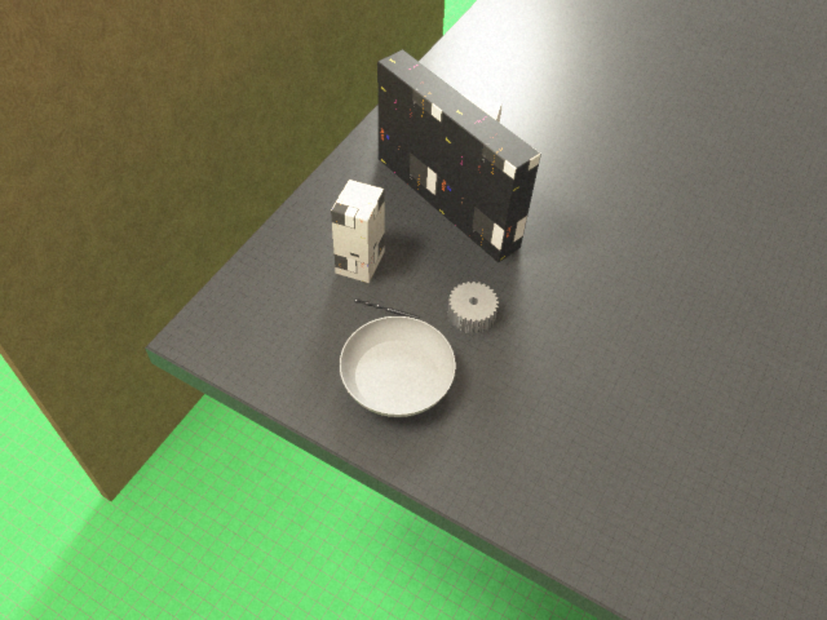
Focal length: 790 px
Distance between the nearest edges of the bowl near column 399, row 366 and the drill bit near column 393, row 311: 2 centimetres
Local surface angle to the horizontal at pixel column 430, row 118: 90°
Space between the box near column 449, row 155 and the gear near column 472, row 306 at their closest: 5 centimetres
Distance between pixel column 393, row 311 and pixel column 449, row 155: 16 centimetres
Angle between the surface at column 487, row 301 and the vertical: 89°
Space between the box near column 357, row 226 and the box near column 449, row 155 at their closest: 8 centimetres
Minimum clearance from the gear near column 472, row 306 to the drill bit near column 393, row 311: 3 centimetres
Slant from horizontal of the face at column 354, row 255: 90°
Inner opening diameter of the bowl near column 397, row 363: 10 centimetres
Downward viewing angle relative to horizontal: 54°
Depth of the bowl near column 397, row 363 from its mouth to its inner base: 2 centimetres
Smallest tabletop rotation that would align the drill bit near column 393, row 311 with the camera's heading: 74°
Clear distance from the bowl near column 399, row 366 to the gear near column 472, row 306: 3 centimetres
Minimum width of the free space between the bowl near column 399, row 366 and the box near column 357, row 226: 6 centimetres
